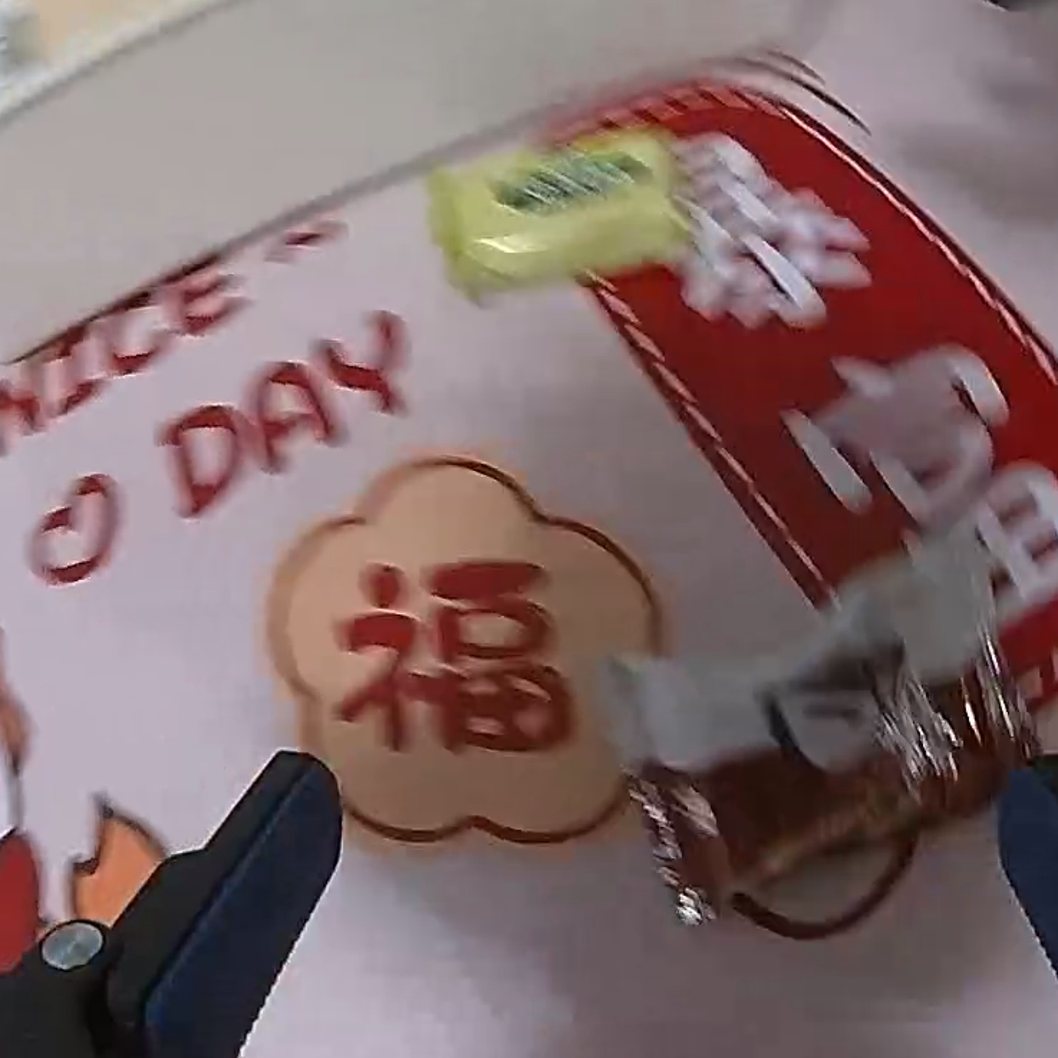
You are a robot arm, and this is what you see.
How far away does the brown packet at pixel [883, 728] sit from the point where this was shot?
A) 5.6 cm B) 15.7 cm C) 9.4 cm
B) 15.7 cm
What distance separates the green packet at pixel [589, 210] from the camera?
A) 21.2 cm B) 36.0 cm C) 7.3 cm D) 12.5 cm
A) 21.2 cm
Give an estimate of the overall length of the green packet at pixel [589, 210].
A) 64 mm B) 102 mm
A) 64 mm
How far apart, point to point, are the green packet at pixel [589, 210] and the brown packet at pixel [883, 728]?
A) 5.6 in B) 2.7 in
A) 5.6 in
